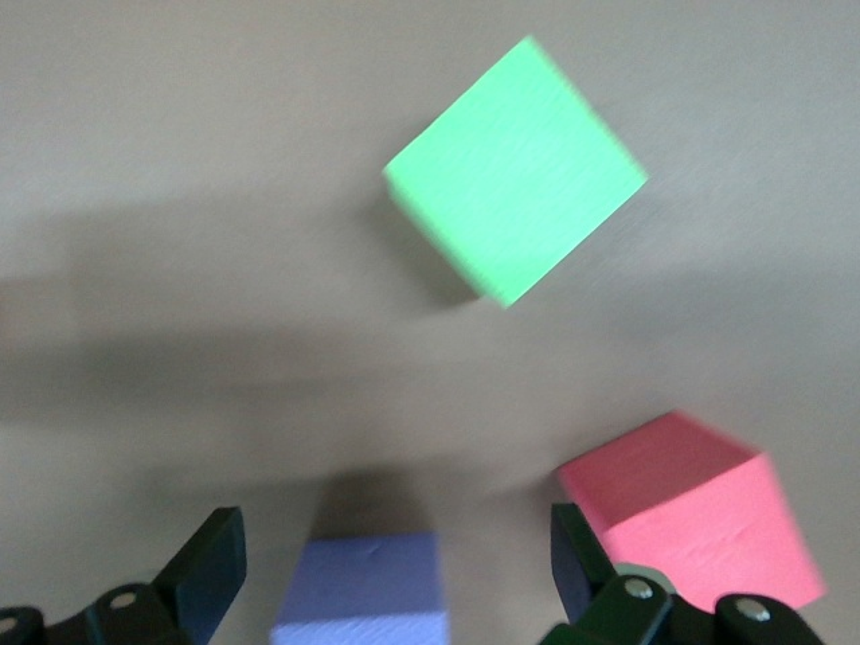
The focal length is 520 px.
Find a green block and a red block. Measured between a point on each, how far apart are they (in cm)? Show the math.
Green block: at (516, 169), depth: about 16.4 cm
Red block: at (692, 516), depth: about 18.2 cm
Difference in the image plane: about 13.4 cm
Depth difference = 18.2 - 16.4 = 1.8 cm
Straight-line distance = sqrt(difference in the image plane^2 + depth difference^2) = sqrt(13.4^2 + 1.8^2) = 13.5 cm
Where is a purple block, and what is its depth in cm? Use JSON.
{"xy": [362, 587], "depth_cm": 19.8}
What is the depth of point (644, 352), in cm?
23.6
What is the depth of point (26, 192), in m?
0.22
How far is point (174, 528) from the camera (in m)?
0.23
